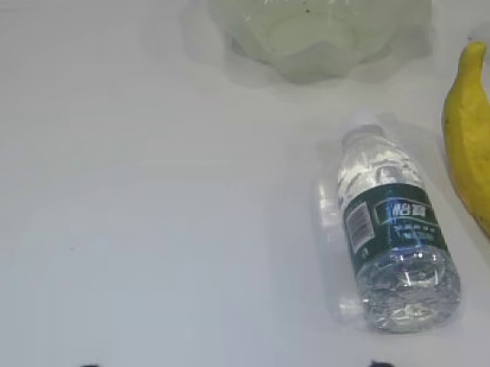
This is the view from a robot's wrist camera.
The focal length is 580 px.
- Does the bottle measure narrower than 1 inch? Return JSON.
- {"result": false}
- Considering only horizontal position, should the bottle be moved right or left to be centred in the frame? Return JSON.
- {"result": "left"}
